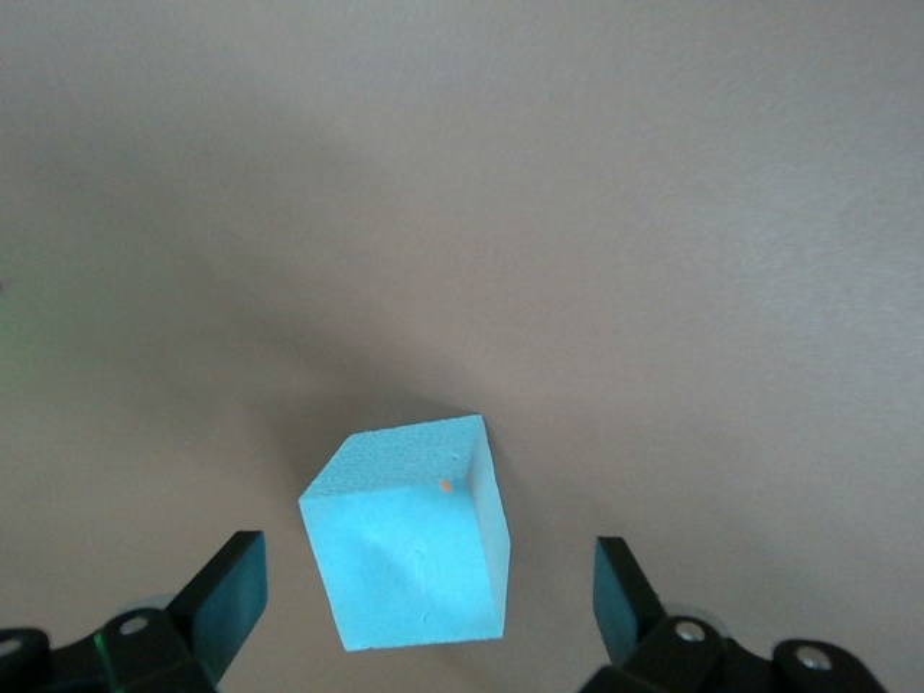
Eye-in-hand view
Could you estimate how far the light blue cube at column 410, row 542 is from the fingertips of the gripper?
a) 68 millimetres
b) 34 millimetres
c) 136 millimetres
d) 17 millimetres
d) 17 millimetres
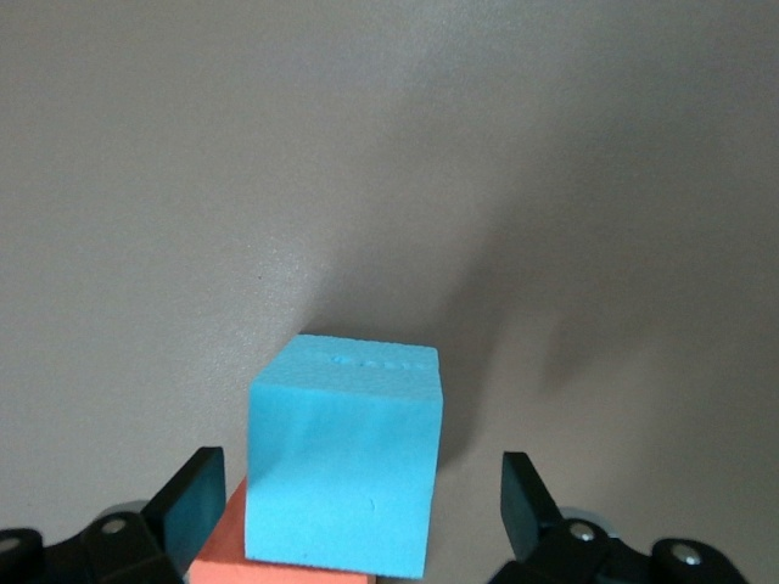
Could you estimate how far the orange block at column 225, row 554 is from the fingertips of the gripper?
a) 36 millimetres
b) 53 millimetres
b) 53 millimetres
